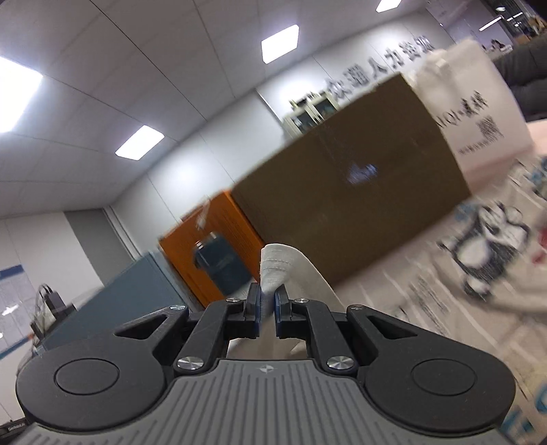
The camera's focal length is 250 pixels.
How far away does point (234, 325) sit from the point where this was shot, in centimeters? Approximately 8.9 centimeters.
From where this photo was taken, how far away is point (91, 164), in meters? I'd say 2.644 meters.
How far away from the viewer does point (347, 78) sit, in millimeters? Close to 3666 millimeters.
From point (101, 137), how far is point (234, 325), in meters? I'd say 3.123 meters.
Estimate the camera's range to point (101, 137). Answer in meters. 2.334 meters, roughly.
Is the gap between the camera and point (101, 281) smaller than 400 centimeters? yes
